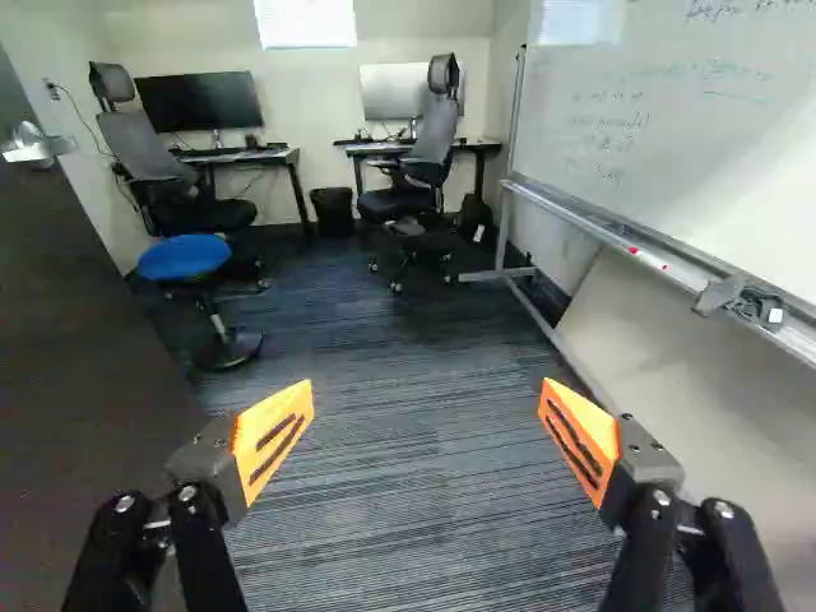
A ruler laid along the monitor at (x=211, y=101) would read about 78.8 cm.
